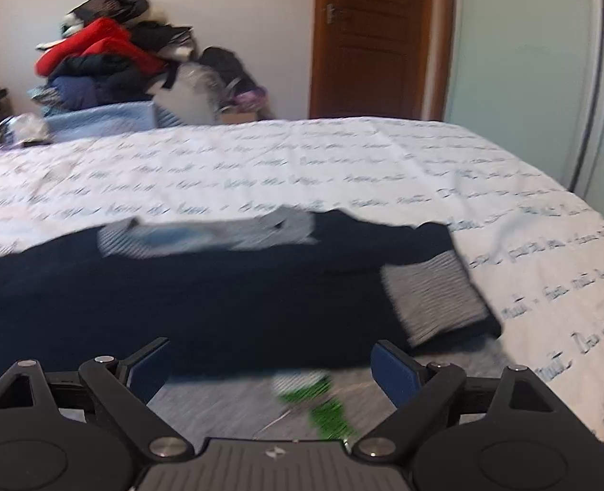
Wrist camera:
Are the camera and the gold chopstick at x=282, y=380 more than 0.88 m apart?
This image doesn't seem to have a gold chopstick in it.
When you look at this photo, can you tell me which of the two, pixel x=33, y=481 or the brown door, is positioned farther away from the camera that took it?
Looks like the brown door.
Say which is more distant from the camera: pixel x=95, y=161 or pixel x=159, y=40.
Pixel x=159, y=40 is the farther one.
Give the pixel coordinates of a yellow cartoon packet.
I can't tell, because I don't see any yellow cartoon packet.
From the camera's point of view, which is nearer: the bed sheet at x=422, y=169 or pixel x=47, y=17?
Looks like the bed sheet at x=422, y=169.
Quick check: how far is pixel x=352, y=53 from pixel x=54, y=37?
Around 2.1 m.
Does the pale wardrobe fall at a range of less than 0.4 m from the camera?
No
